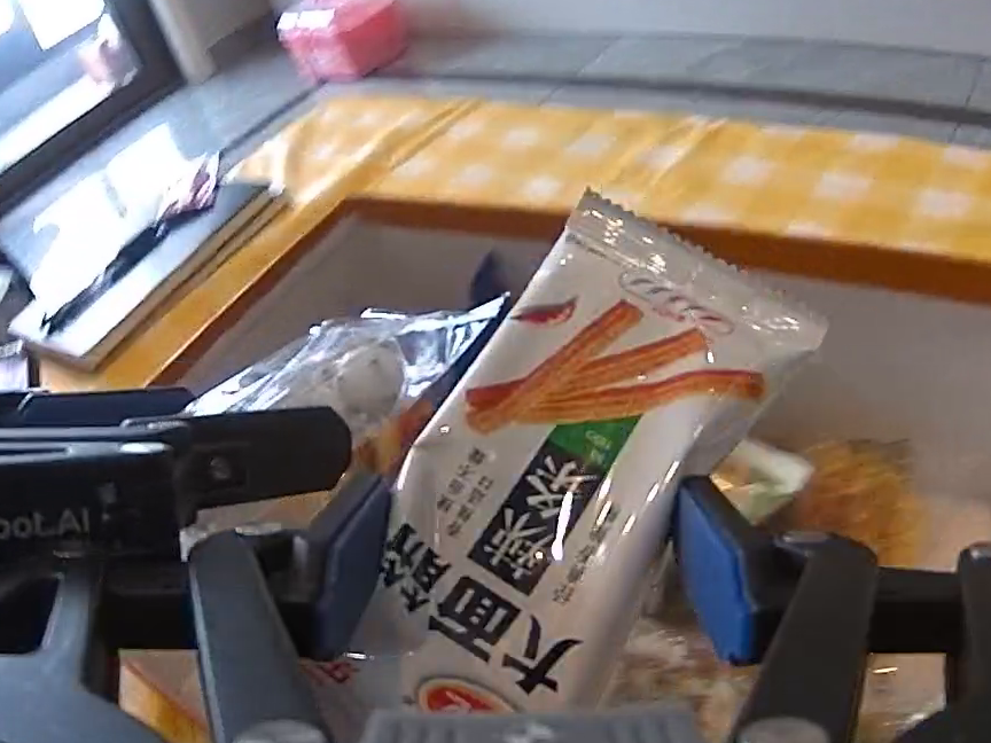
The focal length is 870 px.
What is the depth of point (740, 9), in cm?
156.6
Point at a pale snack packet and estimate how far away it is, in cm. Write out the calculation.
Position in the image: (639, 354)
Edges: (439, 410), (661, 547)
Apparent size = √((661 − 439)² + (547 − 410)²) = 261 px
True size ≈ 4.4 cm
Depth = focal length × true size / apparent size = 870 × 4.4 / 261 = 14.7 cm
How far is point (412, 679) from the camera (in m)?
0.125
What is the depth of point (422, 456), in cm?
14.3
